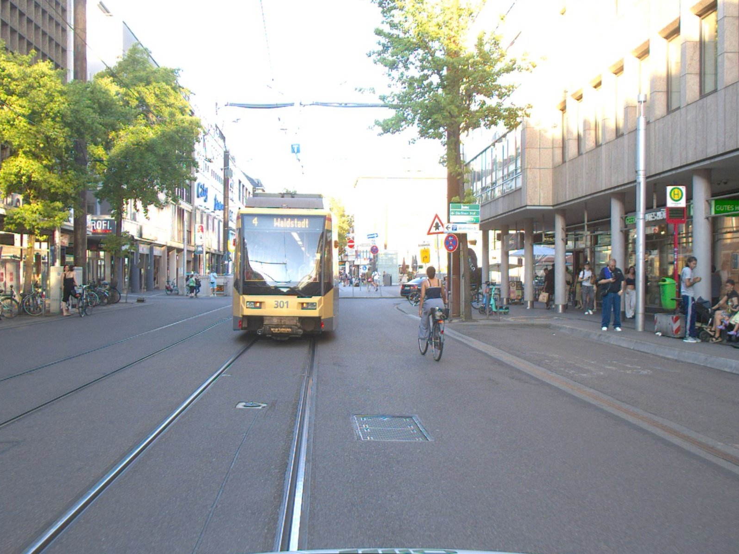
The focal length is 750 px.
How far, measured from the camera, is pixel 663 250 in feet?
110

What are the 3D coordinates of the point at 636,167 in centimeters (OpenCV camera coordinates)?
(743, -292, 2090)

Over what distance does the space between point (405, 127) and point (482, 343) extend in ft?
28.1

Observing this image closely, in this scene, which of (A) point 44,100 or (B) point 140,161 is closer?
(A) point 44,100

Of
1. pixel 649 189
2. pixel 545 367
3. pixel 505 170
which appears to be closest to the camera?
pixel 545 367

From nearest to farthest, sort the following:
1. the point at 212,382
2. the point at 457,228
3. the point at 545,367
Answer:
the point at 212,382
the point at 545,367
the point at 457,228

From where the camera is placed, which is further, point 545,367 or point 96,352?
point 96,352

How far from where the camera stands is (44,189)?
2394 cm

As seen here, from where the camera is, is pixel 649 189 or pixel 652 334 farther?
pixel 649 189

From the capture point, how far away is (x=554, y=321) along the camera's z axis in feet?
76.0

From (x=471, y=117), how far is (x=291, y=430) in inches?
785

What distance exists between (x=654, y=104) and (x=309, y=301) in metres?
10.7

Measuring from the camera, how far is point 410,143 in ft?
86.4

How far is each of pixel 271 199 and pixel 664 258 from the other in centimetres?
2232

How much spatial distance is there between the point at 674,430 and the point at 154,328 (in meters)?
17.4

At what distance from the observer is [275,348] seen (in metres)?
15.9

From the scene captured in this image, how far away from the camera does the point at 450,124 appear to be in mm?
24089

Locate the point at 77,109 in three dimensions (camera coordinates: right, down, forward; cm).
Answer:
(-959, -523, 2432)

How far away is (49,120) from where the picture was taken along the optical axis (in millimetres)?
23607

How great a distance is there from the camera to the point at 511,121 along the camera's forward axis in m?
25.4

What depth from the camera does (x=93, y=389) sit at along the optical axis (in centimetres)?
1025

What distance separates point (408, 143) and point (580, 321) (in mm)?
8385

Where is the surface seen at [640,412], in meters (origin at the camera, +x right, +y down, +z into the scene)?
(3.27, 1.56, 9.05)
